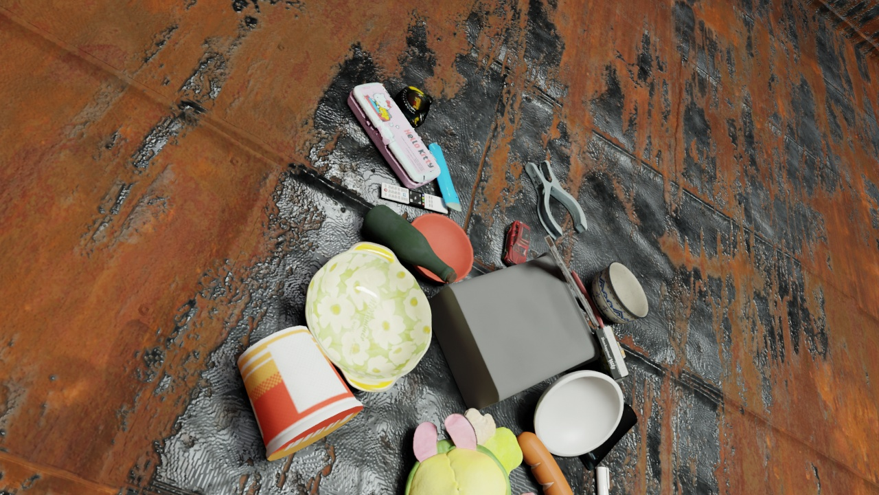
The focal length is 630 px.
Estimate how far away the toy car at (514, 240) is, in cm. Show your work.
Edge pixels: (516, 220), (511, 265)
Physical size parallel to the image plane: about 8.2 cm
Size in pixels = sqrt((516 - 511)^2 + (265 - 220)^2) = 45 px
Depth = focal length * physical size / size in pixels = 630 * 8.2 / 45 = 114.8 cm
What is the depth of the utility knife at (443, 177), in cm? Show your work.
Edge pixels: (432, 142), (456, 210)
Physical size parallel to the image plane: about 12.6 cm
Size in pixels = sqrt((456 - 432)^2 + (210 - 142)^2) = 72 px
Depth = focal length * physical size / size in pixels = 630 * 12.6 / 72 = 110.2 cm
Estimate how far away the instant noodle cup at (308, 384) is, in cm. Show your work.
Edge pixels: (263, 338), (318, 440)
Physical size parallel to the image plane: about 14.1 cm
Size in pixels = sqrt((318 - 263)^2 + (440 - 338)^2) = 116 px
Depth = focal length * physical size / size in pixels = 630 * 14.1 / 116 = 76.6 cm
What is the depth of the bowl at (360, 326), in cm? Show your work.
Edge pixels: (328, 260), (414, 368)
Physical size parallel to the image plane: about 19.4 cm
Size in pixels = sqrt((414 - 328)^2 + (368 - 260)^2) = 138 px
Depth = focal length * physical size / size in pixels = 630 * 19.4 / 138 = 88.6 cm
